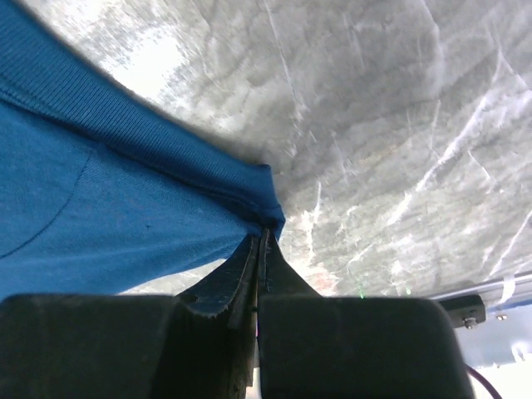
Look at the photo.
Query: Which direction and how far sideways to align the fingertips with the navy cloth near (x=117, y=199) in centimeters? A rough figure will do.
Result: 6 to the left
Query: Please tell me the depth of the navy cloth as seen from the camera. I need it in centimeters. A rough figure will do. Just the number.
Result: 13
